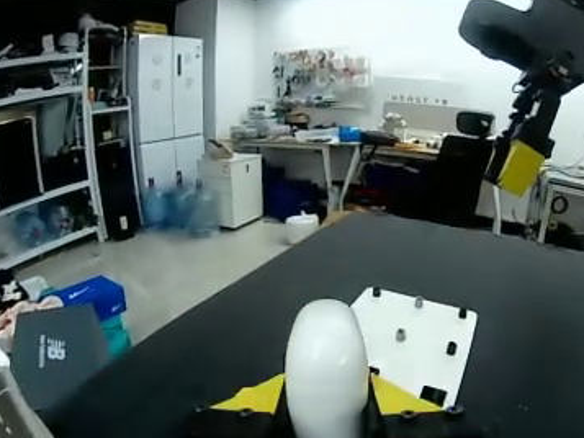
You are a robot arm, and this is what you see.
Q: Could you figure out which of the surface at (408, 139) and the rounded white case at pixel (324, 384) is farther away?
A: The surface at (408, 139).
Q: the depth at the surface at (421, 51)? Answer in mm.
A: About 2803 mm.
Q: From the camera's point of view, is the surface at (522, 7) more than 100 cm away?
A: Yes.
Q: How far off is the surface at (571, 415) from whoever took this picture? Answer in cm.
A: About 21.0 cm.
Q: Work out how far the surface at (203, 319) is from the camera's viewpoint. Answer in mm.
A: About 425 mm.
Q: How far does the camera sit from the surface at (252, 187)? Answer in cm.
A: About 309.5 cm.
